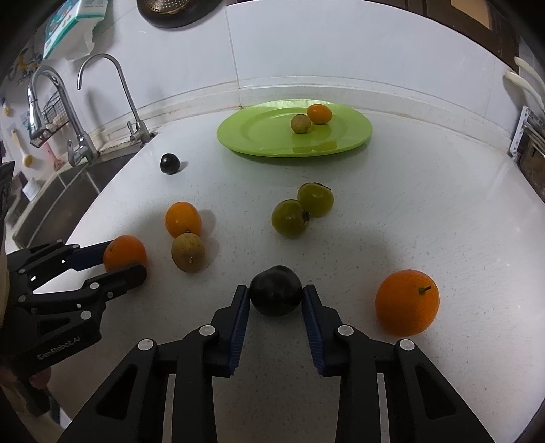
If this image were a map with north pointing up, which of the faucet at (140,134) or the small orange fruit at (407,297) would lie further north? the faucet
Would the faucet at (140,134) need a longer hook than the dark round fruit at (277,288) to pull it in to the camera? yes
Numbering the items starting from the image's left edge, which gets number 1, the dark round fruit at (277,288) or the small orange fruit at (407,297)? the dark round fruit
If the small orange fruit at (407,297) drifted to the left in the image, would it gain clearance from the faucet at (140,134)? no
If the photo is rotated 180 degrees, on which side of the faucet at (140,134) does the dark round fruit at (277,288) appear, right or left? left
Suppose the image is a map with north at the bottom. Is the faucet at (140,134) north of the dark round fruit at (277,288)? no
